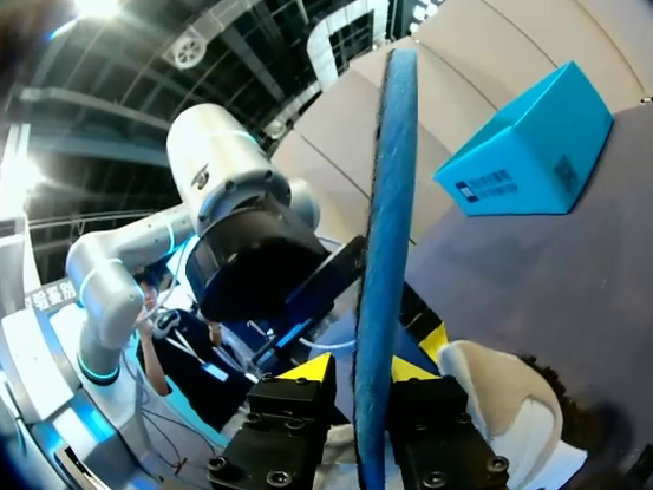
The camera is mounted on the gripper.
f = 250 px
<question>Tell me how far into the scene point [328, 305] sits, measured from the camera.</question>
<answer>0.163 metres</answer>
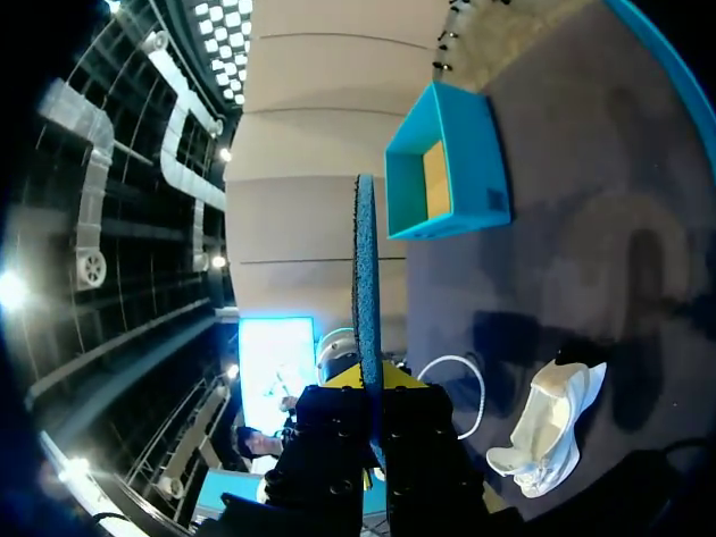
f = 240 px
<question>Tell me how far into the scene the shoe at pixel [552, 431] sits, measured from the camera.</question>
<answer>0.211 metres</answer>
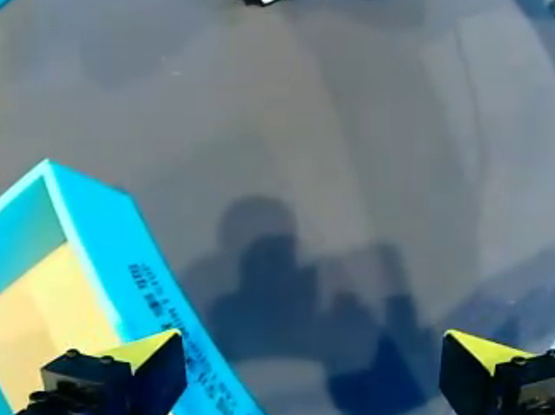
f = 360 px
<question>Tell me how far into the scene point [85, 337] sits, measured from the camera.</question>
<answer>0.316 metres</answer>
